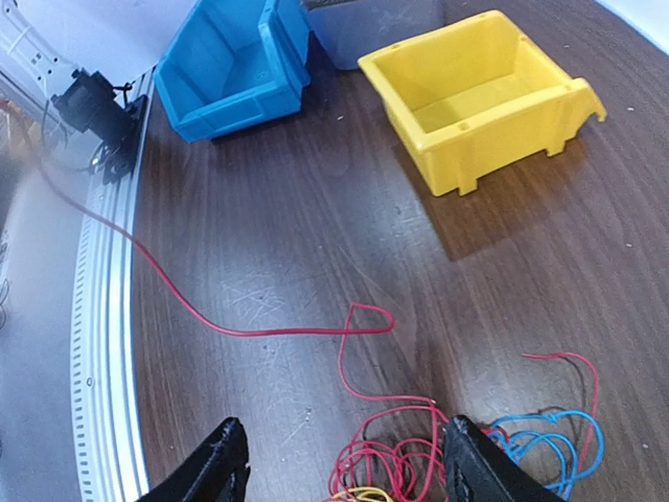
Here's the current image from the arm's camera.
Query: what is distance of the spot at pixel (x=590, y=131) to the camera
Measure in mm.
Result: 257 millimetres
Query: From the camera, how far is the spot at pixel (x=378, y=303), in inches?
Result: 10.3 inches
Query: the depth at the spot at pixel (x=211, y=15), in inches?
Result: 16.6 inches
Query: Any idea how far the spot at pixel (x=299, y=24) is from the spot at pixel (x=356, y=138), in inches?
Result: 8.0 inches
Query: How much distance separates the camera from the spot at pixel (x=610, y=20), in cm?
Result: 30.0 centimetres
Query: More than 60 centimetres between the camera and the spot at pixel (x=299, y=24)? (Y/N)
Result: N
